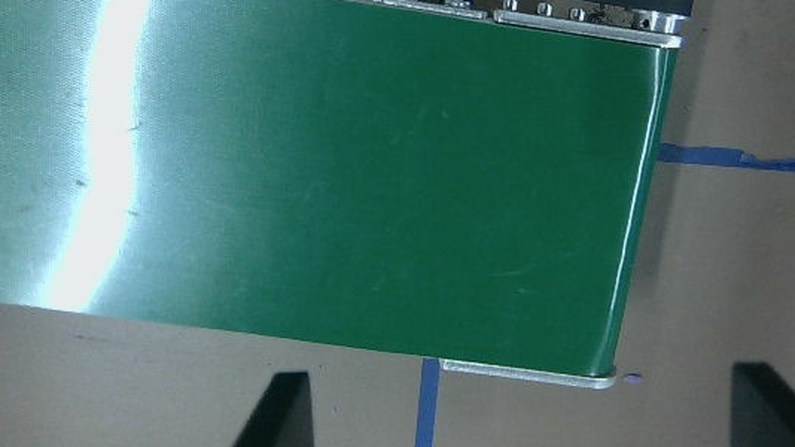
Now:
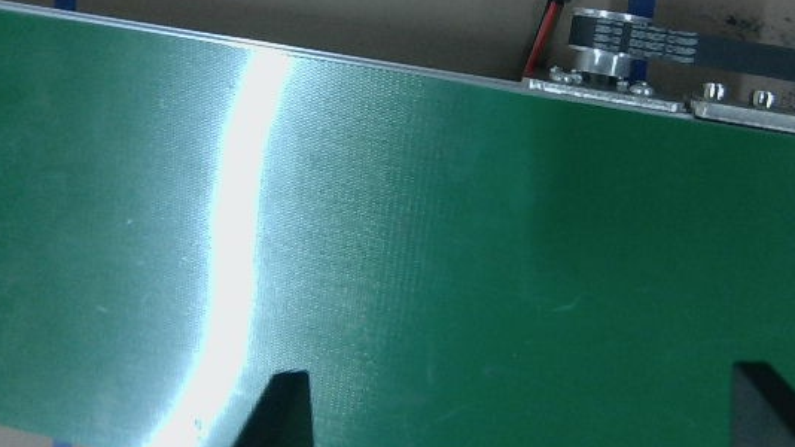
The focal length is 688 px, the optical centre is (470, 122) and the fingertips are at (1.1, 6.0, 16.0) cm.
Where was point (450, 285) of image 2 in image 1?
[307, 154]
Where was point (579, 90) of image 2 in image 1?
[411, 2]
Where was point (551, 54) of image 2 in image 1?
out of view
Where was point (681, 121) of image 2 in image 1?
[484, 25]
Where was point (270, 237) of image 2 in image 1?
[149, 120]
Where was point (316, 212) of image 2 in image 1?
[190, 99]
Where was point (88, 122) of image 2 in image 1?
out of view
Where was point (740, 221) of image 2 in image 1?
[528, 98]
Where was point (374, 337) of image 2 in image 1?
[244, 197]
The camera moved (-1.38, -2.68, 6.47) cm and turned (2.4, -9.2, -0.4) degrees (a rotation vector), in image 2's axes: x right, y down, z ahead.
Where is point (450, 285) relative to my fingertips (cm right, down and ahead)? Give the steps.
Match in image 1: (307, 154)
Lens distortion: small
With the camera's turn undone = (307, 154) rotated by (-2.4, 9.2, 0.4) degrees = (420, 181)
Disparity in y = 181 − 285 = -104 px
Pixels from centre = 181 − 122 = 59 px
Depth = (focal length × move down − pixels from centre × move ahead) / disparity = (688 × (-2.68) − 59 × 6.47) / (-104) = (-1843.84 − 381.73) / (-104) = -2225.57 / (-104) = 21.4 cm
Right of the camera = (x − centre x) × depth / focal length = (450 − 470) × 21.4 / 688 = -0.6 cm
Down from the camera = (y − centre y) × depth / focal length = (285 − 122) × 21.4 / 688 = 5.1 cm
From the fingertips = (right, down, depth) − fingertips = (-0.6, 5.1, 21.4) − (1.1, 6.0, 16.0) = (-1.7, -0.9, 5.4) cm
If I closed now, would that point be between the fingertips? no
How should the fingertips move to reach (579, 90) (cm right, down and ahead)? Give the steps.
Match in image 1: (411, 2)
Lens distortion: small
With the camera's turn undone = (411, 2) rotated by (-2.4, 9.2, 0.4) degrees = (522, 32)
Disparity in y = 32 − 90 = -58 px
Pixels from centre = 32 − 122 = -90 px
Depth = (focal length × move down − pixels from centre × move ahead) / disparity = (688 × (-2.68) − (-90) × 6.47) / (-58) = (-1843.84 − (-582.3)) / (-58) = -1261.54 / (-58) = 21.8 cm
Right of the camera = (x − centre x) × depth / focal length = (579 − 470) × 21.8 / 688 = 3.5 cm
Down from the camera = (y − centre y) × depth / focal length = (90 − 122) × 21.8 / 688 = -1.0 cm
From the fingertips = (right, down, depth) − fingertips = (3.5, -1.0, 21.8) − (1.1, 6.0, 16.0) = (2.4, -7.0, 5.8) cm
If I closed now, would that point be between the fingertips? no
